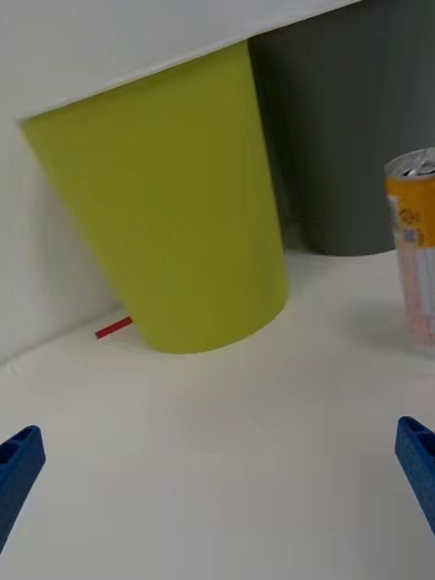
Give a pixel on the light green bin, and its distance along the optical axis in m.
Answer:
(175, 216), 0.372 m

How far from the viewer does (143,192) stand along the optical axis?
0.359 metres

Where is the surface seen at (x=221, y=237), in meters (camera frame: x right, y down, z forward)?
(0.003, -0.042, 0.392)

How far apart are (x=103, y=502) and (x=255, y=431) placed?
108 mm

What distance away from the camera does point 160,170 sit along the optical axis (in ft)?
1.150

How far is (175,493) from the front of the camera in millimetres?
296

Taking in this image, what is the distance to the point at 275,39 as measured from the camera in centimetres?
40.4

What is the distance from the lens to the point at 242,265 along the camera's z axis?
41.0 cm

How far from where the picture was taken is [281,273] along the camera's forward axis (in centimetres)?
46.2

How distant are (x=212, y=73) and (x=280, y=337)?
8.48 inches

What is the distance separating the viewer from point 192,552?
0.828 ft

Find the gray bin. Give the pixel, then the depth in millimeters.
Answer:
(356,123), 428 millimeters

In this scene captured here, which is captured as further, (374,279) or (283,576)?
(374,279)

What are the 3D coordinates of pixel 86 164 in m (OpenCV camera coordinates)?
(-0.093, -0.089, 0.348)

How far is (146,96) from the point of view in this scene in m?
0.320

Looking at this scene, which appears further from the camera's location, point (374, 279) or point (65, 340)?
point (65, 340)

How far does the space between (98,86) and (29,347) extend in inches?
11.48

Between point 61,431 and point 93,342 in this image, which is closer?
point 61,431

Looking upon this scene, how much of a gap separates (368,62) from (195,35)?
20.4cm
